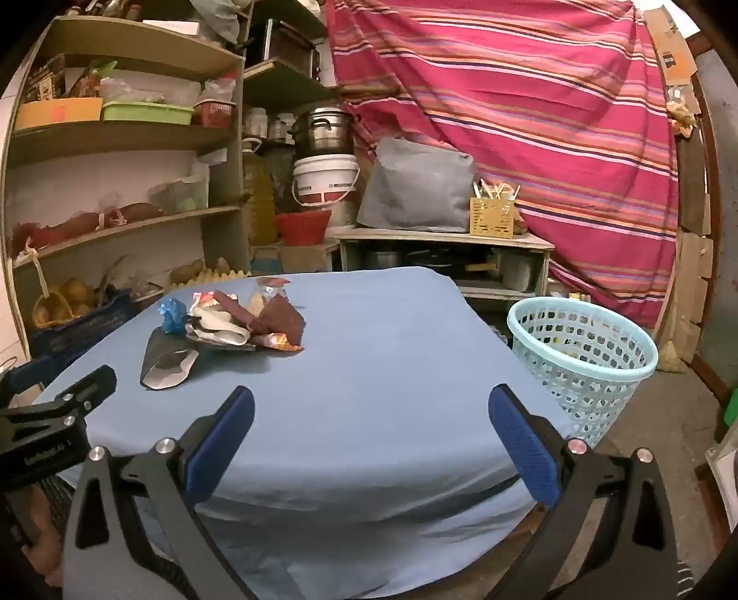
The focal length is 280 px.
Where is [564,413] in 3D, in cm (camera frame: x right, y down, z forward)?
(18.5, 10.5, 20.9)

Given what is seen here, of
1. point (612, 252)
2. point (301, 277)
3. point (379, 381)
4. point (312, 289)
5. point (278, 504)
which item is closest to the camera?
point (278, 504)

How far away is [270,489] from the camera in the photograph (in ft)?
0.586

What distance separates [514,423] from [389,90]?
1483 mm

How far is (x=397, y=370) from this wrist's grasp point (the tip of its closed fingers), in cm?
18.6

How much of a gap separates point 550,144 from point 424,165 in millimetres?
662

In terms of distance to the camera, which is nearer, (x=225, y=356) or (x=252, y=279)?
(x=225, y=356)

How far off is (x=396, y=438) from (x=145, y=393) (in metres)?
0.299

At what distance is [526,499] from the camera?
0.197 metres

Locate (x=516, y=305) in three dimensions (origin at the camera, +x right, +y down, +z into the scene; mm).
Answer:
(228, 4, 403)

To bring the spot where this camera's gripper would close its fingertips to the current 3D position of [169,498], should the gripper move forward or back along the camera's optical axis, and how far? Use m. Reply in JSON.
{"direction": "back", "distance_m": 0.086}

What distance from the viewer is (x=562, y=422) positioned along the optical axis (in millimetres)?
200

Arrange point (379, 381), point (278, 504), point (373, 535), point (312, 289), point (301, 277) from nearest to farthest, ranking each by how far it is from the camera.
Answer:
point (278, 504) → point (373, 535) → point (379, 381) → point (312, 289) → point (301, 277)

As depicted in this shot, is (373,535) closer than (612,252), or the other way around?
(373,535)

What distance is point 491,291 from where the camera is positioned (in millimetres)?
970

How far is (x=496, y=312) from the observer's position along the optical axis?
3.866 ft

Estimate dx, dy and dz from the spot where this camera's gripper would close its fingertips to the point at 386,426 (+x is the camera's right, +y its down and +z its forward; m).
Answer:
(0.013, 0.070, 0.100)

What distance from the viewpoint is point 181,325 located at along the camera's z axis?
29.5 centimetres

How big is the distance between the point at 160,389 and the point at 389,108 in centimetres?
138.5

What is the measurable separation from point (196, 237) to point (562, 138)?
171.0 cm

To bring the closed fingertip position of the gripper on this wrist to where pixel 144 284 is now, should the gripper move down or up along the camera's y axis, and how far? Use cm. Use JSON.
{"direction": "up", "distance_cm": 9.3}

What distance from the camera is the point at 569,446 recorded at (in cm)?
6.1

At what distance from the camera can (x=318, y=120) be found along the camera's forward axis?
1031 mm

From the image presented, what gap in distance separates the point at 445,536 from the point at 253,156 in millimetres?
1366

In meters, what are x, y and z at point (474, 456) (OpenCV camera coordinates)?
(0.084, 0.123, 0.193)

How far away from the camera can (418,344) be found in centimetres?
36.3

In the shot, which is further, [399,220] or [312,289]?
[399,220]
